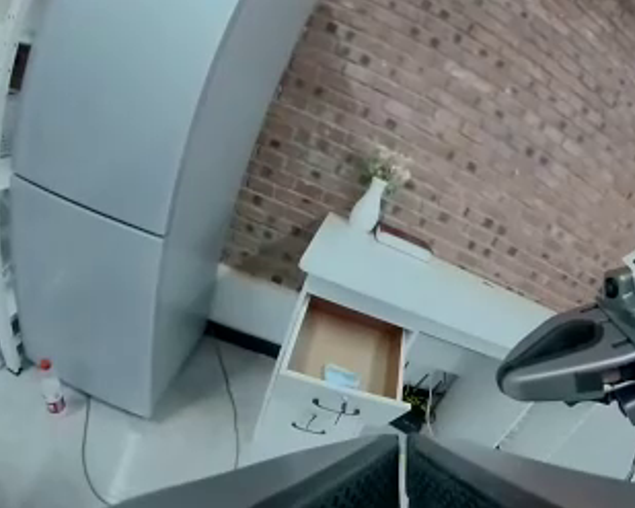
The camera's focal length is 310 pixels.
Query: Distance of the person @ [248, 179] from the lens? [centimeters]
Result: I don't see any person in this image.
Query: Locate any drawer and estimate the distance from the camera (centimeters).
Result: [348, 344], 99.0 cm
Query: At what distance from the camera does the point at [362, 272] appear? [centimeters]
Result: I'd say 99.1 cm.
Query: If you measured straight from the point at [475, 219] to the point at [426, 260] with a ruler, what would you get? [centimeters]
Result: 39.8 cm or so.
